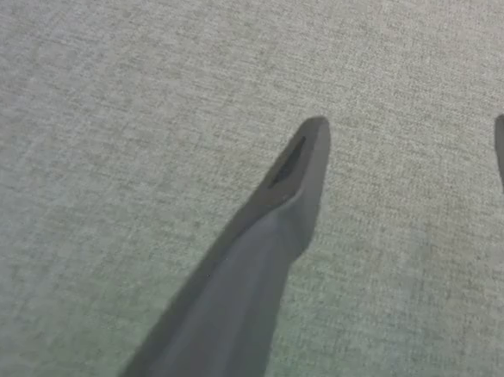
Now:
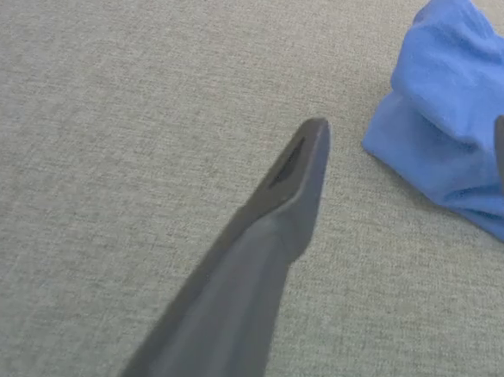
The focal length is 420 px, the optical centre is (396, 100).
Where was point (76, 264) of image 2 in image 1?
[102, 159]
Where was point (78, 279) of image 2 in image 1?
[105, 177]
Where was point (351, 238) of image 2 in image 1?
[433, 164]
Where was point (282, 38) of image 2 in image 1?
out of view
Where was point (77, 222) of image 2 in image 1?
[105, 109]
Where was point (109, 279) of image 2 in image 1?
[142, 181]
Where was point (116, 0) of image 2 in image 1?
out of view
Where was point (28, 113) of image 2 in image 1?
out of view
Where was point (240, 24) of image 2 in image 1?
out of view
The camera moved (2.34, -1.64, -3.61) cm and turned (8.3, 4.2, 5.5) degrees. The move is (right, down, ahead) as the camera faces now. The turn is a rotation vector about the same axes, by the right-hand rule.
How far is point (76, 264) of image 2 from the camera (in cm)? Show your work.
In image 1: (102, 159)
Lens distortion: too large to triangulate
Depth by eye ~ 13.9 cm
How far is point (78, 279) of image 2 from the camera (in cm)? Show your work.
In image 1: (105, 177)
Lens distortion: too large to triangulate
Depth by eye ~ 13.6 cm
